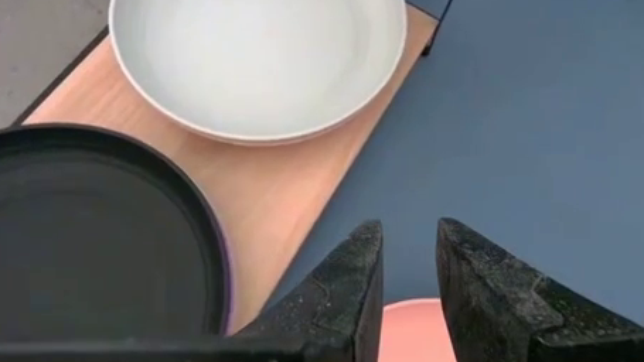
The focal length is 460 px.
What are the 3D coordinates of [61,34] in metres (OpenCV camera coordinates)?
(-0.707, -0.402, 1.316)

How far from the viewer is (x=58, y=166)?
26.8 centimetres

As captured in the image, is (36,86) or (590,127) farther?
(36,86)

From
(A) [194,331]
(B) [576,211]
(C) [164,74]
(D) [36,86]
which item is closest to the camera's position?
(A) [194,331]

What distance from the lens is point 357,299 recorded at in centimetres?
6.7

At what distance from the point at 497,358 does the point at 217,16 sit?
32.9 cm

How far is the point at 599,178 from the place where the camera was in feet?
1.237

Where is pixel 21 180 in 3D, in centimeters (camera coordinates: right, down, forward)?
(-16.1, -0.1, 26.6)

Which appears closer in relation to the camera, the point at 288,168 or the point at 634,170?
the point at 288,168

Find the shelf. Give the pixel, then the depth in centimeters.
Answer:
[327,181], 31.6 centimeters

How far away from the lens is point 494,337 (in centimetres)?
6.9

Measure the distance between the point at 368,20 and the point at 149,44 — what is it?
0.154 metres

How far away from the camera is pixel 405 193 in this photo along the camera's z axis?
36.2 cm

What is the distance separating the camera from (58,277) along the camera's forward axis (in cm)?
25.7

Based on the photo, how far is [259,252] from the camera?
0.979 feet

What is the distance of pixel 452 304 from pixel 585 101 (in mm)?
392

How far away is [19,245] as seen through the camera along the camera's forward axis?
0.855 feet

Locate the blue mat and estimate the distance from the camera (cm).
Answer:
[612, 118], 39.7 cm

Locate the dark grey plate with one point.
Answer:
(51,245)

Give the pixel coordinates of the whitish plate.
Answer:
[256, 20]

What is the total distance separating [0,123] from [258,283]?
124.0cm
